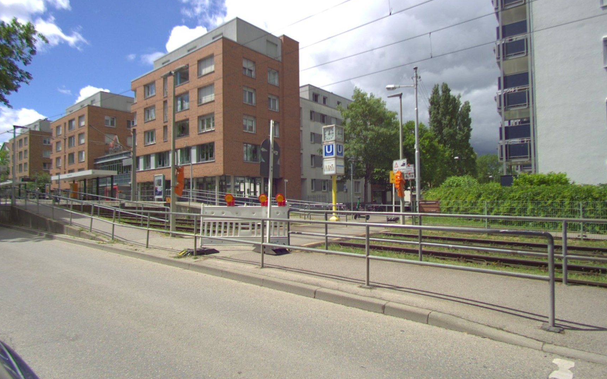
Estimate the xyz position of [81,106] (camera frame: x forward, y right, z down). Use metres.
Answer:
(59.83, -38.48, -14.13)

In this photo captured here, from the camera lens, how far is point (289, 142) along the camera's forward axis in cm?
3925

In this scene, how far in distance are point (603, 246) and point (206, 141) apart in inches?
1204

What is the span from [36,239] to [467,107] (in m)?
80.5

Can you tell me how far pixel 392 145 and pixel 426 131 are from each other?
18525 millimetres

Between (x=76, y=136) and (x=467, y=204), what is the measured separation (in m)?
60.2

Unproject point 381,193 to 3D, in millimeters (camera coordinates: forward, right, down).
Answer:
(57088, 12479, 537)

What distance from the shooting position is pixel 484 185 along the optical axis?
15586 mm

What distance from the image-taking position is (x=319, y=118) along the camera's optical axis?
4610cm

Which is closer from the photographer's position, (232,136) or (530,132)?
(530,132)

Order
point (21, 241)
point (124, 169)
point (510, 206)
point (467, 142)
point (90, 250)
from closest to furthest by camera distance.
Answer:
point (90, 250)
point (21, 241)
point (510, 206)
point (124, 169)
point (467, 142)

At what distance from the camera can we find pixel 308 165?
4396cm

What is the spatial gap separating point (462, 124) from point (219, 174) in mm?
62070

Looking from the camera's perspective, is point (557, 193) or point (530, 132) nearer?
point (557, 193)

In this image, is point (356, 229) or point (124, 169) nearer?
point (356, 229)

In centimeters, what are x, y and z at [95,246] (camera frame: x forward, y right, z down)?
(941, -564, 149)

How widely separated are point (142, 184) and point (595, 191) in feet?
145

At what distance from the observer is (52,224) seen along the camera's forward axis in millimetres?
12869

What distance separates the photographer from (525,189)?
13799 millimetres

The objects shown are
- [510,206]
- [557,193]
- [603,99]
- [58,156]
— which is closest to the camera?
[557,193]

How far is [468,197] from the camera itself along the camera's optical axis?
635 inches

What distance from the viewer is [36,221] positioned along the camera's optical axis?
14.1 meters

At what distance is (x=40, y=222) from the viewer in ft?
45.5
